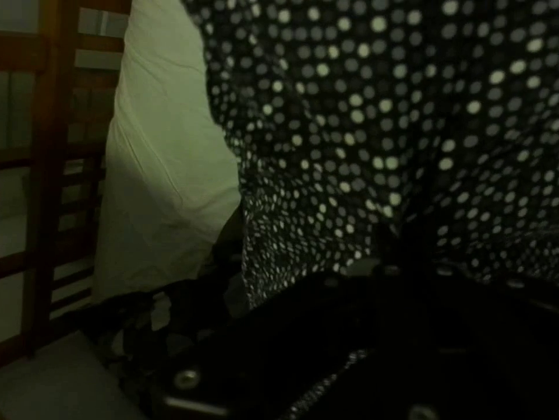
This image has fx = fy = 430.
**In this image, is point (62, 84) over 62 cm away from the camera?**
Yes.

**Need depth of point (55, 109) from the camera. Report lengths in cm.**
Point (55, 109) sits about 103.8 cm away.

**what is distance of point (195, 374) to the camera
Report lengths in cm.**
It's about 8.9 cm away.

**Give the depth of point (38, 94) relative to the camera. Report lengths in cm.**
The camera is 102.9 cm from point (38, 94).

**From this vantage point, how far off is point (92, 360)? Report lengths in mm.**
About 1254 mm from the camera.

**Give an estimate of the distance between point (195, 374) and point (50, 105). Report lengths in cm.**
Somewhere around 109.8 cm.

